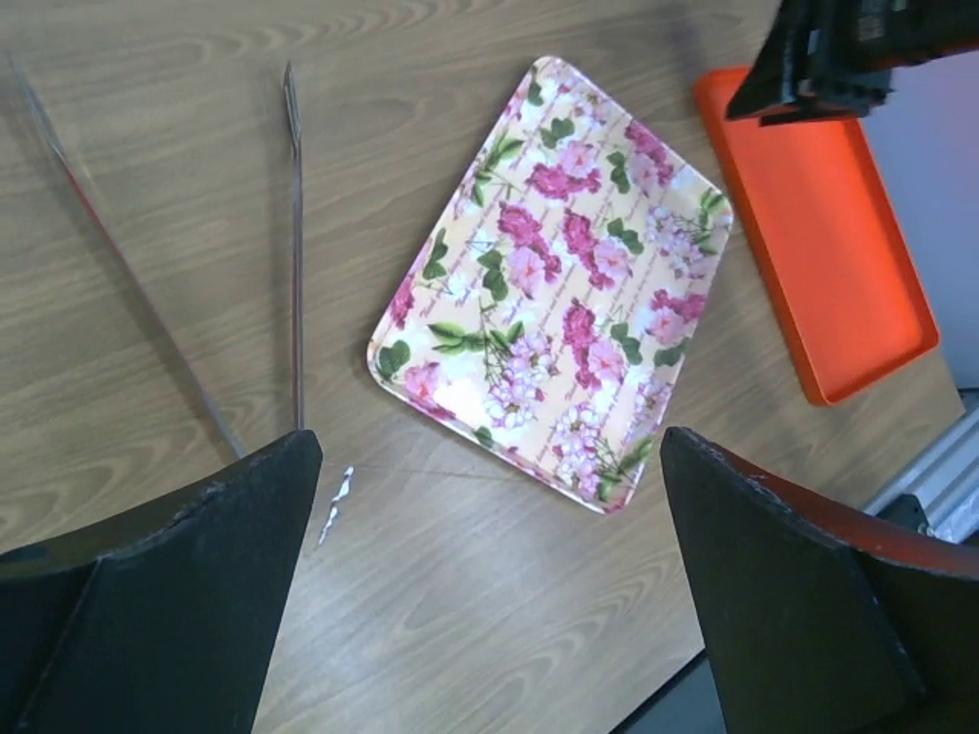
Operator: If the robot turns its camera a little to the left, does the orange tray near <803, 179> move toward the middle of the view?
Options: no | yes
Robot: no
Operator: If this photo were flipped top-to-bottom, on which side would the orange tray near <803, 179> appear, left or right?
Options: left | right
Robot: right
